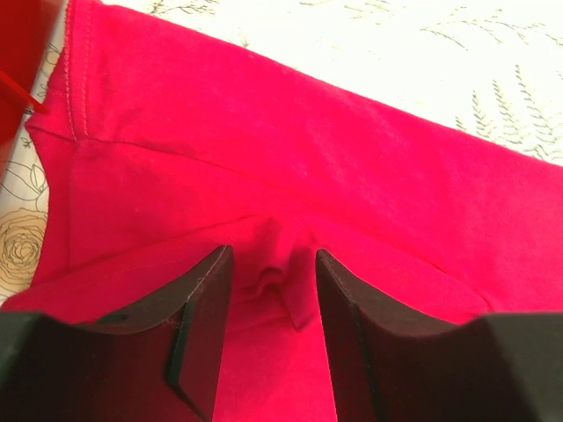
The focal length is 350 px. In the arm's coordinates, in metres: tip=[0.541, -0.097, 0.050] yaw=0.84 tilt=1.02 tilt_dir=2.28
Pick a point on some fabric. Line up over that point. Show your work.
Fabric: at (278, 164)
Going straight down, the gripper lands at: (268, 256)
Offset right in the picture ≈ 0.007 m
Offset up in the picture ≈ 0.045 m
Picture right, in the arm's axes = (cos(yaw), sin(yaw)) = (cos(0.84), sin(0.84)) = (0.667, 0.745)
Picture up, in the arm's axes = (-sin(yaw), cos(yaw)) = (-0.745, 0.667)
Move = offset right × picture right + offset up × picture up = 0.007 × (0.667, 0.745) + 0.045 × (-0.745, 0.667) = (-0.029, 0.035) m
Target = tip + move = (0.541, -0.097) + (-0.029, 0.035) = (0.512, -0.062) m
Length of the move = √((-0.029)² + 0.035²) = 0.045 m
Lined up to begin with (within 0.02 m)? 0.045 ≥ 0.02, so no
